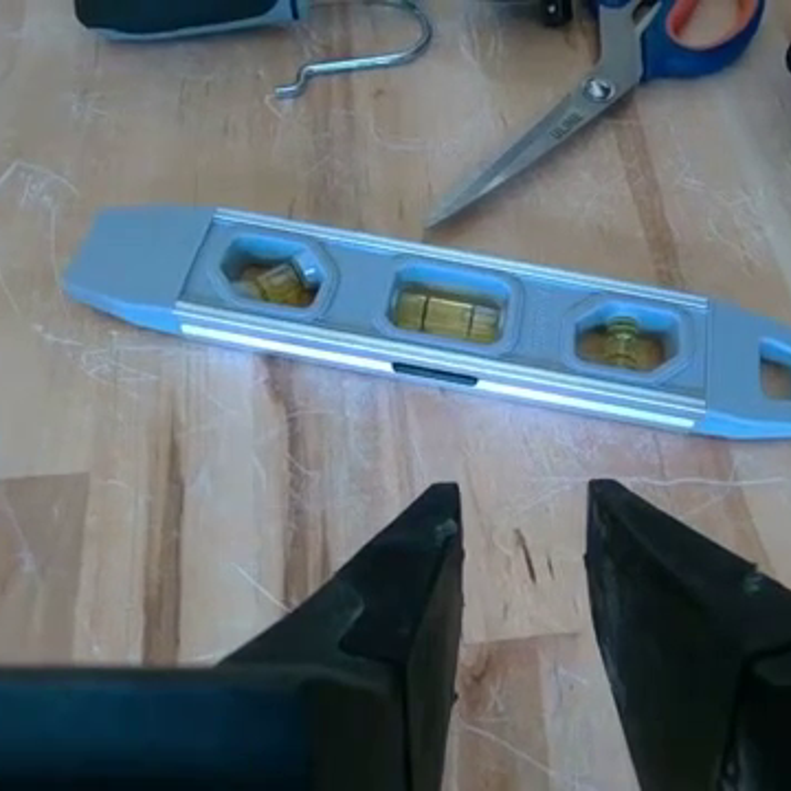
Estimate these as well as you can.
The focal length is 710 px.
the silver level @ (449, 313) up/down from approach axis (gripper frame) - 2 millimetres up
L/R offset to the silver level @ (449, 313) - 13 millimetres to the left
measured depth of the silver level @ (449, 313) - 214 millimetres
